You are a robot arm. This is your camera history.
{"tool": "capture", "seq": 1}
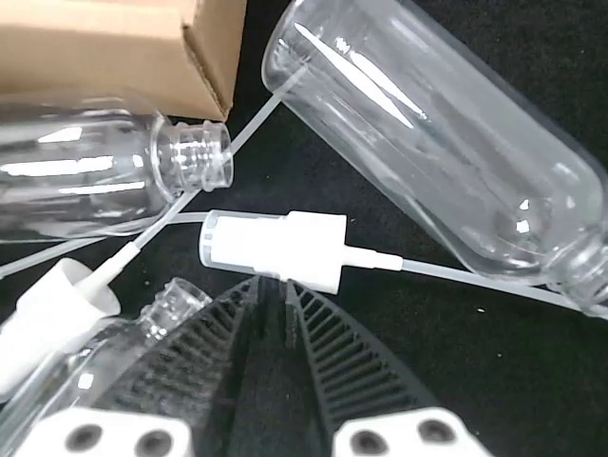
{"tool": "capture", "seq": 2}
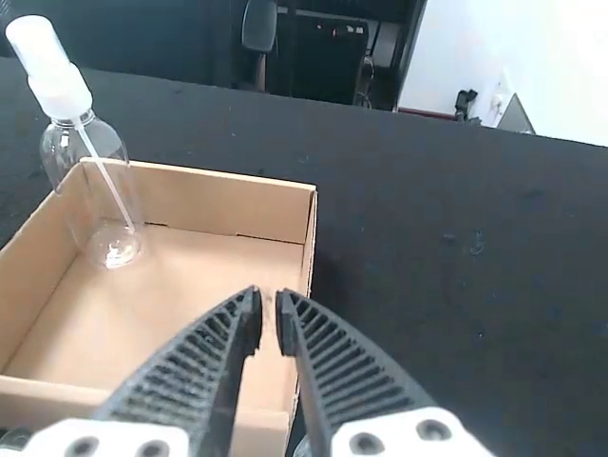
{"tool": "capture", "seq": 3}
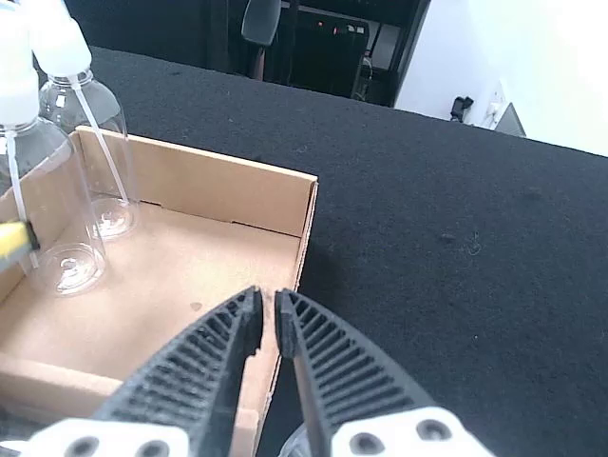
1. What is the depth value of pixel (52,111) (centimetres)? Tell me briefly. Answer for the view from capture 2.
Close to 20.0 cm.
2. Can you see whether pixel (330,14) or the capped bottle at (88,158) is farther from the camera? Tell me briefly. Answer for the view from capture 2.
pixel (330,14)
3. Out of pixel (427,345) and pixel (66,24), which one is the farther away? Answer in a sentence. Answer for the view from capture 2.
My answer is pixel (66,24).
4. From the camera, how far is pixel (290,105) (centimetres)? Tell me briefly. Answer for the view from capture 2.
Roughly 43.4 cm from the viewpoint.
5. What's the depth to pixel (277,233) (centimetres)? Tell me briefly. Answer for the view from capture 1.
Around 13.3 cm.
